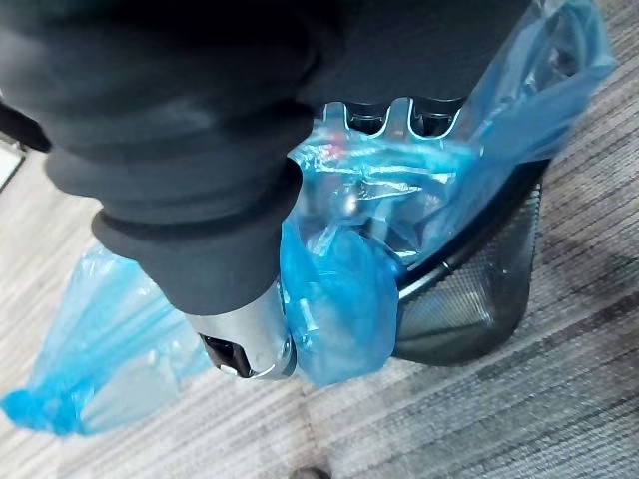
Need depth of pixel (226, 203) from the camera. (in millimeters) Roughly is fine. about 70 mm
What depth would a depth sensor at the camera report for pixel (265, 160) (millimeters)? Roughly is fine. about 68 mm
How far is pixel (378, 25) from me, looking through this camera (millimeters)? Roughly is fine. about 64 mm
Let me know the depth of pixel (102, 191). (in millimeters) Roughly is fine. about 62 mm
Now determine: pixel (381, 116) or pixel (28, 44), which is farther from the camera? pixel (381, 116)
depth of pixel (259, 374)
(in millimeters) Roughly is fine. about 143 mm
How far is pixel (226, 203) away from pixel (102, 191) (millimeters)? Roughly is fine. about 25 mm
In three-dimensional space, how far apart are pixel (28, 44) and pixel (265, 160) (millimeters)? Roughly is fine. about 41 mm
